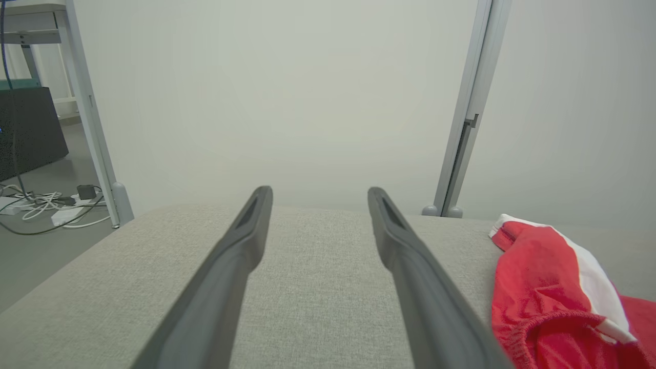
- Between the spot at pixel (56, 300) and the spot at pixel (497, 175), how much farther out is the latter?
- 42.0 cm
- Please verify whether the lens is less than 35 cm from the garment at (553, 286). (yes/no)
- Yes
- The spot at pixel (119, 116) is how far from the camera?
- 70.0 cm
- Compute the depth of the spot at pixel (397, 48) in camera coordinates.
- 57.5 cm
